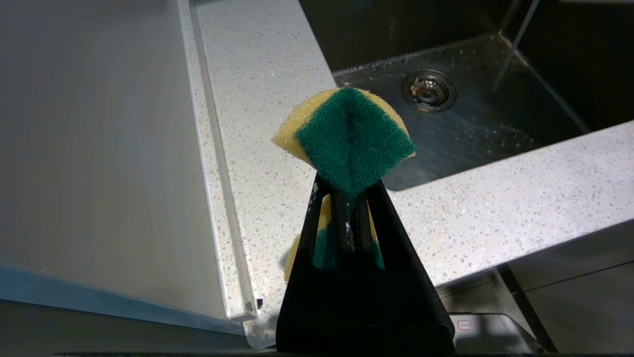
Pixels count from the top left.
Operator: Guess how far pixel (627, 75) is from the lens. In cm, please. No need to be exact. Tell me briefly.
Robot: In camera coordinates, pixel (627, 75) has a depth of 56 cm.
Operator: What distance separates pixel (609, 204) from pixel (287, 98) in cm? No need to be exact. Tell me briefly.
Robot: The distance separating pixel (609, 204) and pixel (287, 98) is roughly 37 cm.
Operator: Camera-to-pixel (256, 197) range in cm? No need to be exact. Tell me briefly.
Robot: In camera coordinates, pixel (256, 197) has a depth of 34 cm.
